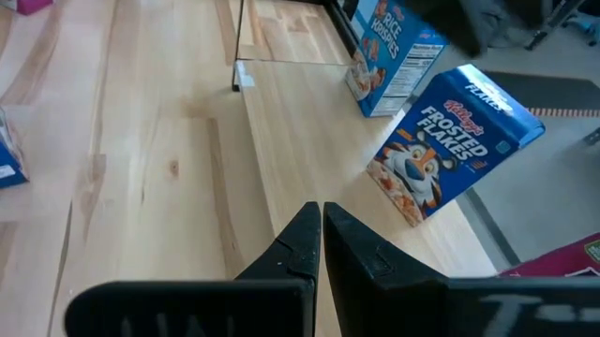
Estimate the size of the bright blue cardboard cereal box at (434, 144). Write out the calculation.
True size: about 12.5 cm
Edge pixels: (380, 184), (505, 93)
Apparent size = sqrt((505 - 380)^2 + (184 - 93)^2) = 155 px
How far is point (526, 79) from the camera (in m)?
2.529
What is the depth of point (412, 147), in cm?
25.0
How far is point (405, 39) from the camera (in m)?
0.283
